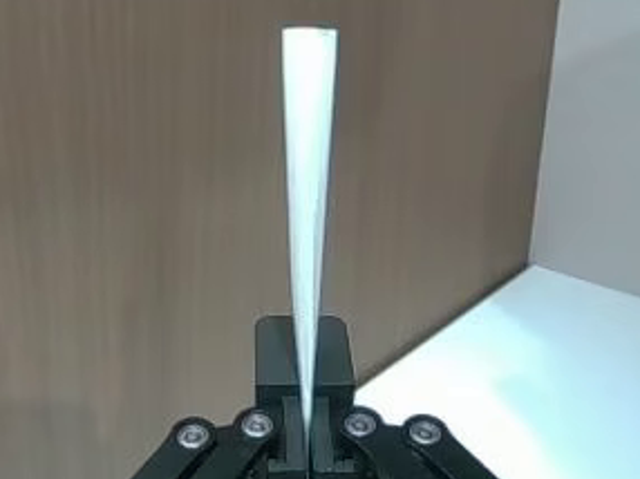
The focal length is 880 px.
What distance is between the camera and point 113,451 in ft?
1.466

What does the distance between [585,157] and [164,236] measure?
43.3 cm

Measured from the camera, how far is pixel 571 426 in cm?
62.4

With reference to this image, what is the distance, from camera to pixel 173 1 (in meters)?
0.381

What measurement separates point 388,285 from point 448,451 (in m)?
0.474

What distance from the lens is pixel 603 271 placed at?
787 mm

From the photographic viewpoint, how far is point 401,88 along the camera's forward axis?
55.9cm

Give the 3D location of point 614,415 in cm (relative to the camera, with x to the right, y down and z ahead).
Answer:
(20.4, 12.1, 63.9)

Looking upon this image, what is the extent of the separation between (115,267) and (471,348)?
1.236ft

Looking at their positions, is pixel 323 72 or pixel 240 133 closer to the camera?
pixel 323 72

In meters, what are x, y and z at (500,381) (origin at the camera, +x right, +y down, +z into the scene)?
(0.131, 0.103, 0.671)

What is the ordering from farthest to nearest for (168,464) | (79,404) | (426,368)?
(426,368)
(79,404)
(168,464)

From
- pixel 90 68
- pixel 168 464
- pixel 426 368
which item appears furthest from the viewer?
pixel 426 368

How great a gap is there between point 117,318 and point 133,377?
0.125ft

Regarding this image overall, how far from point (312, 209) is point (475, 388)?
52.1 cm

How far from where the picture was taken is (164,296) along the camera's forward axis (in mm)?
441

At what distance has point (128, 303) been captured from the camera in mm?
421

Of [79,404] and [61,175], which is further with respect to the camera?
[79,404]

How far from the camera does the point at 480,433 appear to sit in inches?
23.93

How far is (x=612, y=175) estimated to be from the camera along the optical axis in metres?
0.730

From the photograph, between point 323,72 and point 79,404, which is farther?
point 79,404

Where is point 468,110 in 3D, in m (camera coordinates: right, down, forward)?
(0.108, -0.094, 0.643)

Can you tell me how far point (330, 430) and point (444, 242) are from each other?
1.715ft
